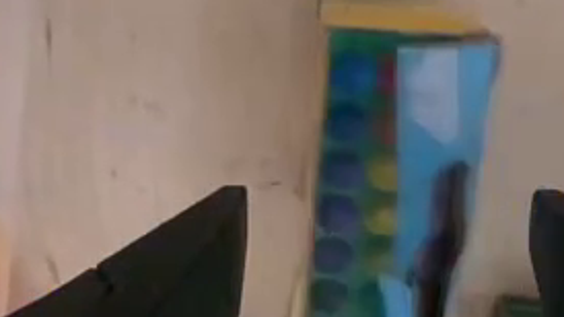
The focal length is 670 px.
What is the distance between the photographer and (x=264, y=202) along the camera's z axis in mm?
219

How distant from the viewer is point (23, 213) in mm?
221

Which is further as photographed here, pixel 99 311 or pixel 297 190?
pixel 297 190

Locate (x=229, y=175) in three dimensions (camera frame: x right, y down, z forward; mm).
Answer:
(-16, 5, 216)

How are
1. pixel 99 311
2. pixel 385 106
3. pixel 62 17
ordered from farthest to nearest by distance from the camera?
pixel 62 17
pixel 385 106
pixel 99 311

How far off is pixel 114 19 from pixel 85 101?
0.089 ft

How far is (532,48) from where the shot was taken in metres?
0.20

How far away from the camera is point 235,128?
0.21 metres

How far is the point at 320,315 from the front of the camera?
4.84 inches

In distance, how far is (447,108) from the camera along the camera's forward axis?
10.1 cm

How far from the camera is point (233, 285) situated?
0.10 m

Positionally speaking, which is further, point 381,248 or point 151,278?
point 381,248

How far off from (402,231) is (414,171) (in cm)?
1.1

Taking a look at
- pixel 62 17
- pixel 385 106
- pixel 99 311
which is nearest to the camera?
pixel 99 311

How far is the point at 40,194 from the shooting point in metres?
0.22

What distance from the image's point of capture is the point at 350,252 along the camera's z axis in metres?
0.12

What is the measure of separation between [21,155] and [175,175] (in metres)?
0.05

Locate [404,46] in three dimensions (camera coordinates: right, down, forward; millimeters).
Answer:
(19, -17, 101)

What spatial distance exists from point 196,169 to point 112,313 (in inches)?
5.92

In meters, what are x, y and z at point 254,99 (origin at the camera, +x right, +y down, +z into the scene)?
(-0.008, -0.018, 0.208)

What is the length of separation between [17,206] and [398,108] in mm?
155

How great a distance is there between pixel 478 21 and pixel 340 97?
0.356ft

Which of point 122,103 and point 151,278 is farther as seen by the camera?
point 122,103
